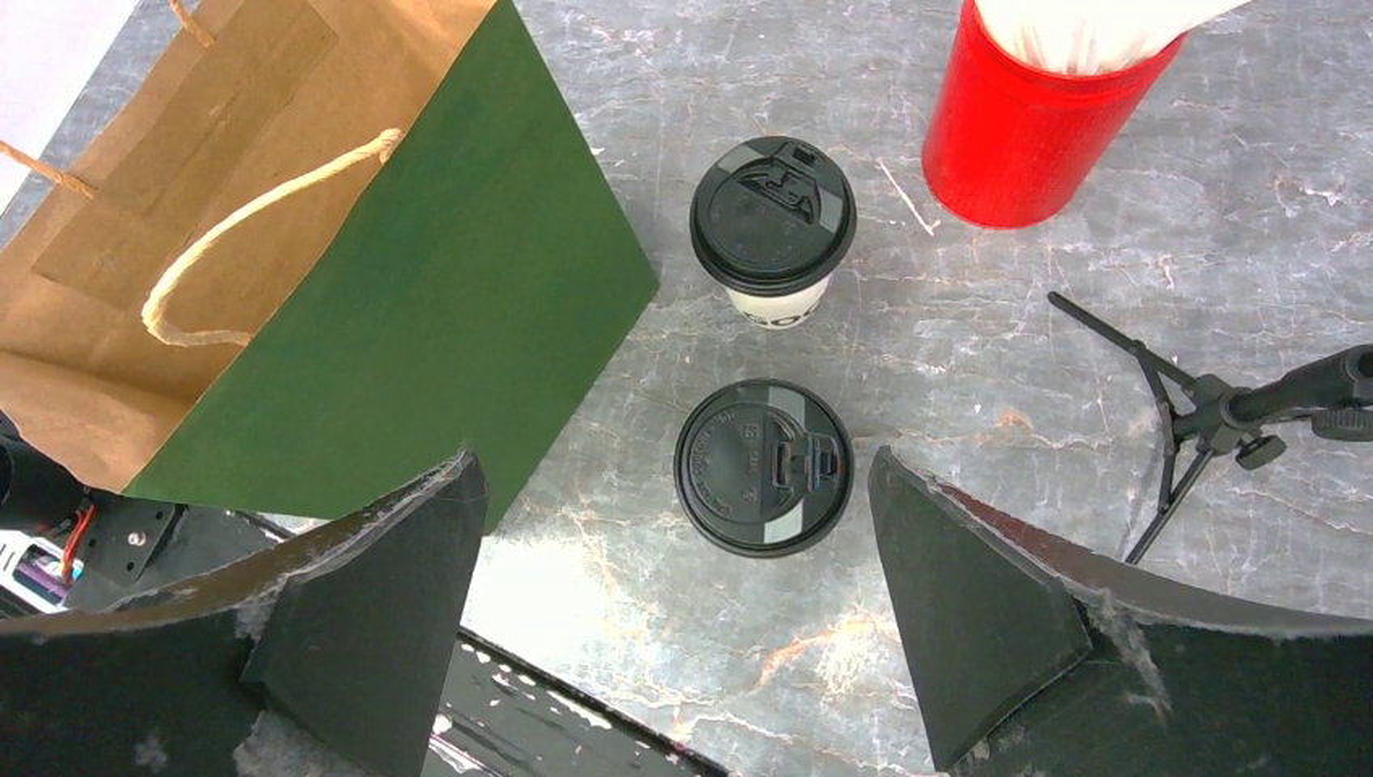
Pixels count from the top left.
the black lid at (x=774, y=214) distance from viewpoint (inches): 14.6
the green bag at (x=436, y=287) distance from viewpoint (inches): 11.5
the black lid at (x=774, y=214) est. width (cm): 8.5
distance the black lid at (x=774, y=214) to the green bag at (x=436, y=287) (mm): 177
